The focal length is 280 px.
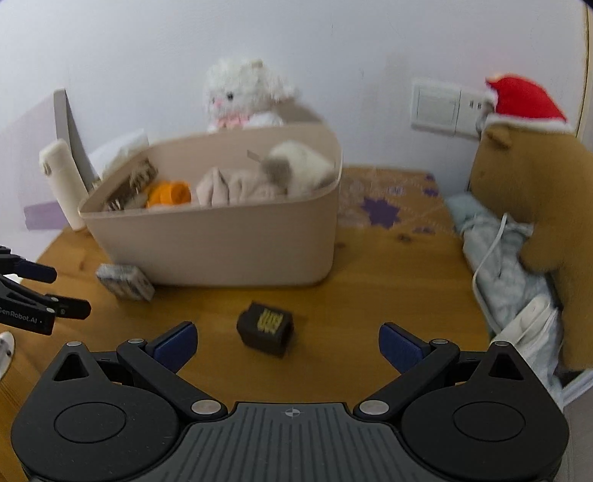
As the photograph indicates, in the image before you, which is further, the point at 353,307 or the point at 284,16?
the point at 284,16

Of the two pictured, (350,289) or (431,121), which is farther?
(431,121)

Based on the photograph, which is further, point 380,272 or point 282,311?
point 380,272

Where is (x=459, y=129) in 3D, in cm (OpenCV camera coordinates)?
(29.3, -20.5, 42.7)

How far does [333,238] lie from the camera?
0.27m

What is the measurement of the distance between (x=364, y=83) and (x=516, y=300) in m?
0.40

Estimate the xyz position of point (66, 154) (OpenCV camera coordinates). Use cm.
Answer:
(-40.9, -16.4, 37.0)

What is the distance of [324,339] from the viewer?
9.84 inches

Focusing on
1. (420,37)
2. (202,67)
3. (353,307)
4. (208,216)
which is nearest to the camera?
(208,216)

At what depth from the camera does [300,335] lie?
25.5 cm

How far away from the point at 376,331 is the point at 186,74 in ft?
1.73

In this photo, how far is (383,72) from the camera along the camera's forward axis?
0.40 metres

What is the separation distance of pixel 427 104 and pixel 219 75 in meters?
0.34

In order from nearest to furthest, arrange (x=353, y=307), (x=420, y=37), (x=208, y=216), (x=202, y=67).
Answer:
(x=208, y=216) < (x=353, y=307) < (x=420, y=37) < (x=202, y=67)

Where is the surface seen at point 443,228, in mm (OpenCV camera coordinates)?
(206, -20, 363)

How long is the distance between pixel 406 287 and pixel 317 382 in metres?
0.14

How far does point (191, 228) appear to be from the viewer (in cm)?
23.3

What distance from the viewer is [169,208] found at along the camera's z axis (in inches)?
8.62

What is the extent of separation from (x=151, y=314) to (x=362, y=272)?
24.0 cm

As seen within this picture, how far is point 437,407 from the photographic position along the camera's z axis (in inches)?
2.03

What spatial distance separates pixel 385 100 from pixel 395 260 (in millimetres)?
289

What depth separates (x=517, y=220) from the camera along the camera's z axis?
1.083ft

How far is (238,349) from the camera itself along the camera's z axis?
24.7 cm
